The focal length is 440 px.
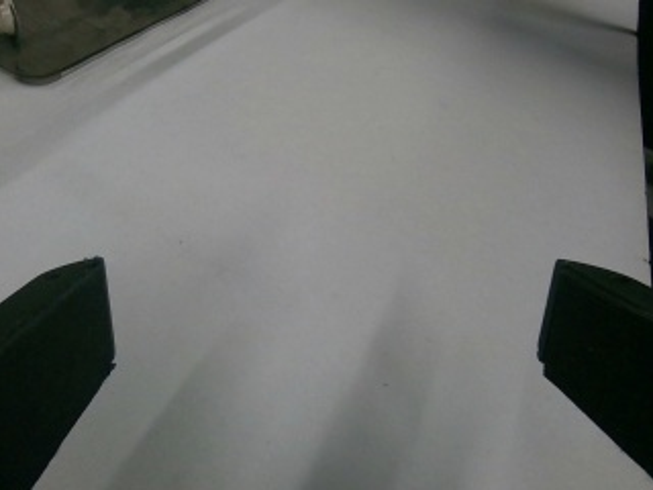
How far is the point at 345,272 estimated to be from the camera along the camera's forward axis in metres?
0.156

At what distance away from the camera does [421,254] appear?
0.171 meters

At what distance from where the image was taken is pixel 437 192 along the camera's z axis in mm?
195

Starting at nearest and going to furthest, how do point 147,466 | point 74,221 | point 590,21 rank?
point 147,466
point 74,221
point 590,21

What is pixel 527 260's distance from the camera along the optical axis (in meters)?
0.183

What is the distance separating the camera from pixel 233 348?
12.8 centimetres

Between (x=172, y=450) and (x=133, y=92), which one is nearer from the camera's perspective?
(x=172, y=450)

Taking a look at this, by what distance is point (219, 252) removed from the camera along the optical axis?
14.8 centimetres

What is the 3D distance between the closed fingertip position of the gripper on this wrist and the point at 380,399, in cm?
4.5

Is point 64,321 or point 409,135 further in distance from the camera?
point 409,135

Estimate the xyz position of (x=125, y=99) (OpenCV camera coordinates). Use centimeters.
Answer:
(-8.8, -6.4, 18.5)

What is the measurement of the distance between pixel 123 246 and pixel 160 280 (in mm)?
18

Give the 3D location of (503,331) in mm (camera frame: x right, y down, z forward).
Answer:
(60, 30, 157)

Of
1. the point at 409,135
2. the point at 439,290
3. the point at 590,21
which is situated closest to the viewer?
the point at 439,290

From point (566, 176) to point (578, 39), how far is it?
0.603 ft

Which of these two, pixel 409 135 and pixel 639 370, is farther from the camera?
pixel 409 135

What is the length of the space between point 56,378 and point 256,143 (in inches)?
5.39

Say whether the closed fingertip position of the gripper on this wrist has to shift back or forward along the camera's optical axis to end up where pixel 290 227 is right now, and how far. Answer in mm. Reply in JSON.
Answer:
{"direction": "forward", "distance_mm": 50}

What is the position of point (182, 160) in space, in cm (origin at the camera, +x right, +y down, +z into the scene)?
(-5.7, -3.4, 17.1)

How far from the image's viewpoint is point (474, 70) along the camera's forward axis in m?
0.276

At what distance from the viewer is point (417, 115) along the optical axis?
0.755ft

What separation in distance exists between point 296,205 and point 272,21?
14.8cm

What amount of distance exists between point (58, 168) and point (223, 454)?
11.7 cm

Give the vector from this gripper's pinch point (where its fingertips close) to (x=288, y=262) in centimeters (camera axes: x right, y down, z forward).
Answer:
(-1.3, 0.0, 4.0)

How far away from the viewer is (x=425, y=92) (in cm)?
24.7

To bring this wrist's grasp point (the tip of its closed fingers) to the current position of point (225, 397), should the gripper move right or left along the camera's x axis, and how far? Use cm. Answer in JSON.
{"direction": "left", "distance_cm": 2.7}

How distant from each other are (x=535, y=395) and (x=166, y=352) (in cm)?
11.4
